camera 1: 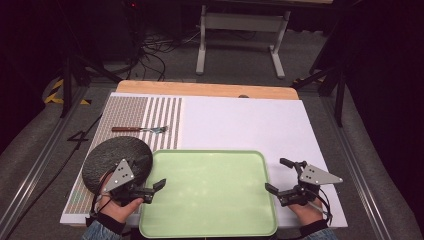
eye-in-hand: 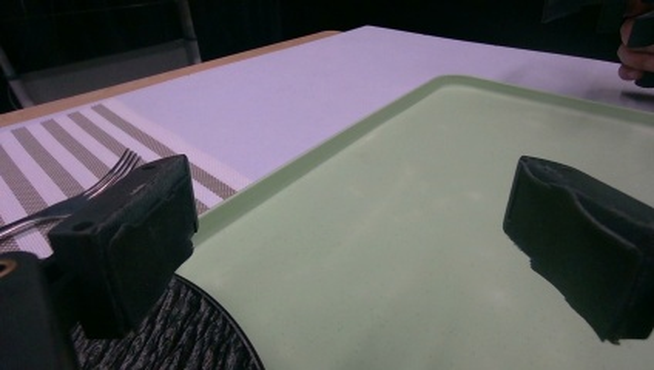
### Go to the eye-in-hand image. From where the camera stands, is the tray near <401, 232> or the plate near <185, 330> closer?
The plate.

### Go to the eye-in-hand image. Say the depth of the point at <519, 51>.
0.522 metres.

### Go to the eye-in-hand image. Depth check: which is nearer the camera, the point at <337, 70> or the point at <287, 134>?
The point at <287, 134>.

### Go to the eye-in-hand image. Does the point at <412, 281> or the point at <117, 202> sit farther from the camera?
The point at <412, 281>.

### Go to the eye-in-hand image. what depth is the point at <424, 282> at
0.164 metres.

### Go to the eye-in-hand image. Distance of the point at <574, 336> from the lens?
0.141 metres.

